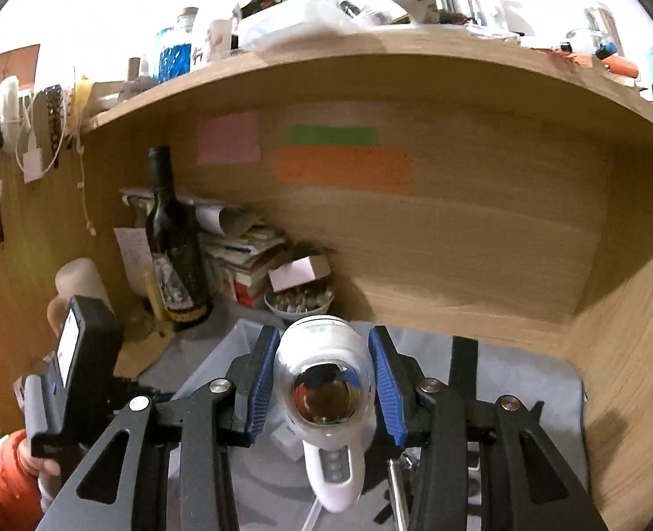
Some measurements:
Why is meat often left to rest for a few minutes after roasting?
So it keeps its juices
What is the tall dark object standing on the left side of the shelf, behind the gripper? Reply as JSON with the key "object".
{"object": "bottle"}
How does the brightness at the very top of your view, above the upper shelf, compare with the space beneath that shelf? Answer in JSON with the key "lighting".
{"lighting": "the area above the shelf is very bright and washed out, while the space beneath is dimmer"}
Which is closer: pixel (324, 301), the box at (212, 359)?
the box at (212, 359)
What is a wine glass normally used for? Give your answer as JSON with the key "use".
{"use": "drinking wine"}
